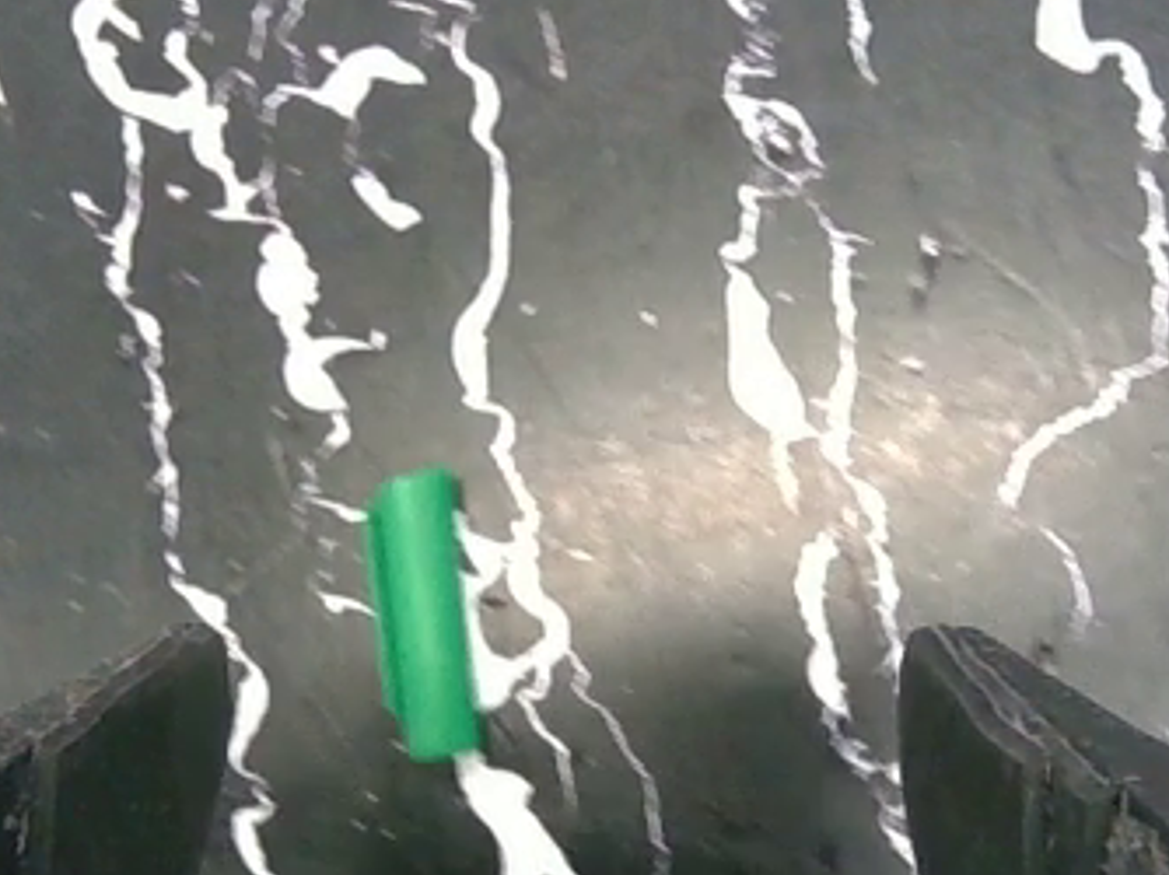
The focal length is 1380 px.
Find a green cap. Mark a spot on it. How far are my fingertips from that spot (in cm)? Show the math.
Where the fingertips would meet: pixel (560, 651), depth ≈ 14.9 cm
Green cap: pixel (428, 673), depth ≈ 19.9 cm
Forward = object depth − fingertip depth = 19.9 − 14.9 = 5.0 cm
Right of the fingertips ≈ -2.2 cm
Down from the fingertips ≈ 0.9 cm
Total distance = √(forward² + right² + down²) = √(5.0² + (-2.2)² + 0.9²) = 5.5 cm
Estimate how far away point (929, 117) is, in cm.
21.2
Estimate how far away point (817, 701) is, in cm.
20.5
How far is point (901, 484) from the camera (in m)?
0.21
